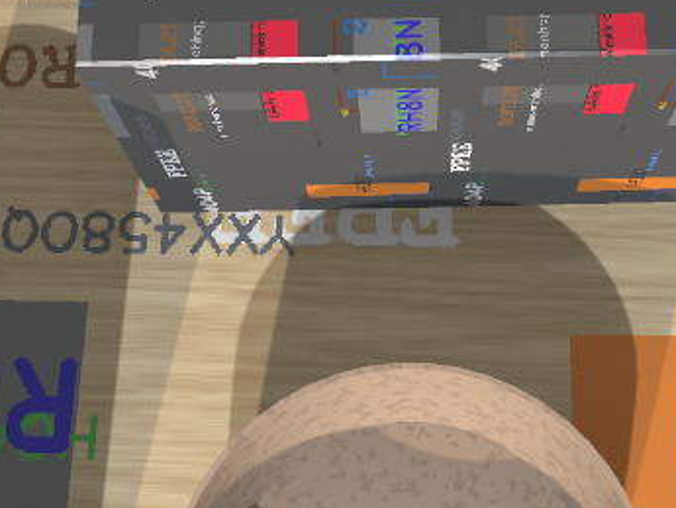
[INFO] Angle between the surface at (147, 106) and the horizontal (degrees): 90
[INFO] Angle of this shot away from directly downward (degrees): 21
